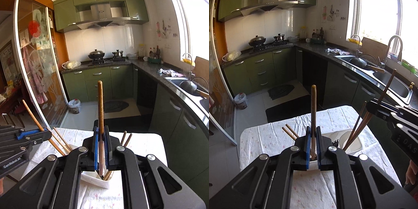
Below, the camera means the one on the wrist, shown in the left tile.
Would point (152, 126) be farther from the viewpoint than point (76, 107)? Yes or no? no
I'd like to know which is nearer the camera: point (51, 117) or point (93, 119). Looking at point (51, 117) and point (93, 119), what sits nearer the lens is point (51, 117).
From the camera, how far is point (85, 22)? The z-distance from the camera to point (85, 22) is 1.24 m.
How far is point (33, 164) from where the picture was taken? From where the picture was taken, point (33, 164) is about 0.31 m away.
Can you tell how far point (118, 90) is from the camera? Point (118, 90) lies at roughly 1.87 m from the camera.
What's the as-the-crow-flies distance from point (118, 90) to point (85, 22)? The estimated distance from point (85, 22) to point (118, 90) is 1.41 m.
If you measured straight from point (152, 126) to point (76, 107) with a ruler, what would you get? Measured in 3D, the distance from point (152, 126) to point (76, 107) is 1.33 m.
